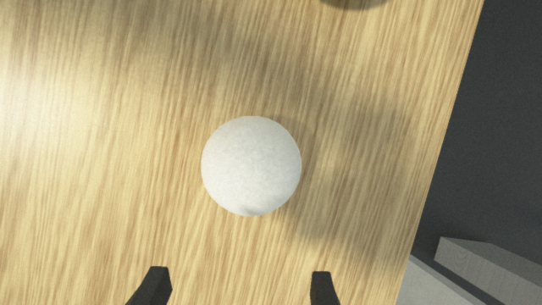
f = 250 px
<question>how far is it the spot at <536, 250> to the ball at <251, 165>
(in centimeters) Leave out the unit.</question>
<answer>248.4</answer>
<question>Please compute the straight-line distance between the spot at <10, 297> and the spot at <9, 58>. (in centimeters) Leave out the unit.</question>
<answer>16.0</answer>
<question>is the ball at <251, 165> closer than 7 centimetres to the camera
Reply YES or NO.</question>
<answer>NO</answer>
<question>What's the distance to the spot at <10, 297> from the camera position (centimeters)? Leave out the unit.</question>
<answer>17.2</answer>
<question>Distance from the spot at <85, 59> to the spot at <503, 79> (centimeters)? Leave out the unit.</question>
<answer>191.3</answer>
